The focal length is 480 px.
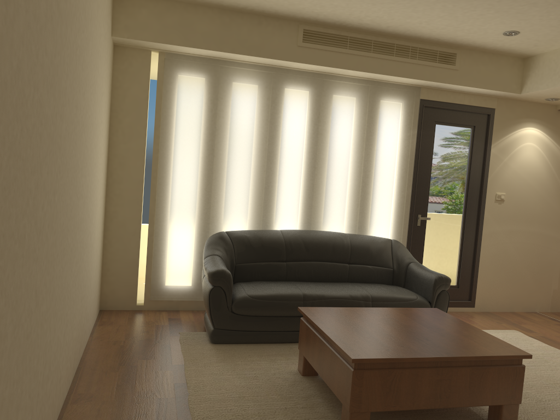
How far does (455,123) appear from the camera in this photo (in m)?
5.70

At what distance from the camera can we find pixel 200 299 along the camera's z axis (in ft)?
16.6

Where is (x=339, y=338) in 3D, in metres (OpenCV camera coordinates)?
(0.37, 0.79, 2.99)

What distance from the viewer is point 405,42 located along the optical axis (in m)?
5.09

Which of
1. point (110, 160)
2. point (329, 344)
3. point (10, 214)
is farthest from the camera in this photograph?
point (110, 160)

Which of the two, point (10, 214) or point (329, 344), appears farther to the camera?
point (329, 344)

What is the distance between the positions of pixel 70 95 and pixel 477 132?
4738 millimetres

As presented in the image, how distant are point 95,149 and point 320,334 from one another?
7.13 feet

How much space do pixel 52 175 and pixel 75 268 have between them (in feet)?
3.39

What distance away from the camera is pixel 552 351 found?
459 centimetres

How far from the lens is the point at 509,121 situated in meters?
5.84

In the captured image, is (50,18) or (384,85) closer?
(50,18)

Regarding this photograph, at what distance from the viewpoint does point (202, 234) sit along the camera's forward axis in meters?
5.01

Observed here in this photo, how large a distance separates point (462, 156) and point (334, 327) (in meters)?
3.45

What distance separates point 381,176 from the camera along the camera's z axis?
5459 millimetres

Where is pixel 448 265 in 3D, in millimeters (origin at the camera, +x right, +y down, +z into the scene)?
(2038, 670, 5858)

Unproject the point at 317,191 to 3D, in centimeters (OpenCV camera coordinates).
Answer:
(41, -20, 529)

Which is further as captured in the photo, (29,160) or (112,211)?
(112,211)

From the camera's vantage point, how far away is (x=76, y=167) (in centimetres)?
285

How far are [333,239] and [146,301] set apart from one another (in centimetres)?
201

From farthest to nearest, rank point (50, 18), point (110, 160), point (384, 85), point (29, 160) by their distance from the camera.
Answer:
point (384, 85), point (110, 160), point (50, 18), point (29, 160)

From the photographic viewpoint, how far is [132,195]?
482cm

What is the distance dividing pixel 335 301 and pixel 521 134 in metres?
3.40
